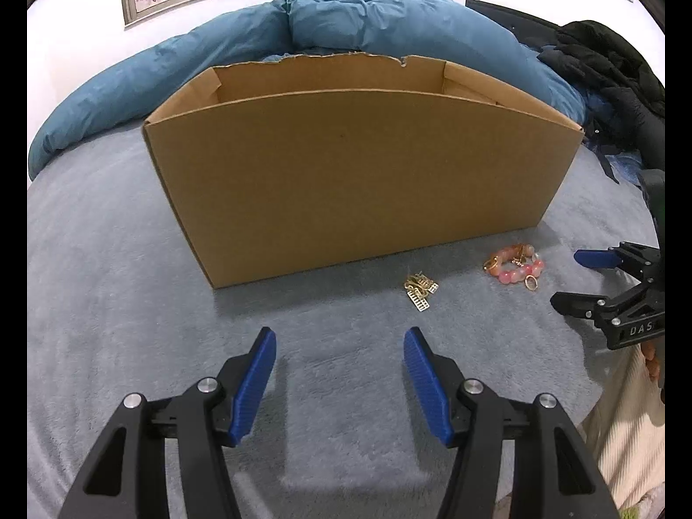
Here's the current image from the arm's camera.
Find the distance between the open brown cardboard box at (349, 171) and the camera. 124 mm
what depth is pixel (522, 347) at 139 mm
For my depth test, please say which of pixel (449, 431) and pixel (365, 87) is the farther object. pixel (365, 87)
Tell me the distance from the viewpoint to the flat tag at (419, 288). 167 mm
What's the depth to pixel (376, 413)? 117 mm
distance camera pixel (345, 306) 157 mm
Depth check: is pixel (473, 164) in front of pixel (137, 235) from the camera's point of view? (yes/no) yes
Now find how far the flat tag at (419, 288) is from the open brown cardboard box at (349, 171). 87 mm
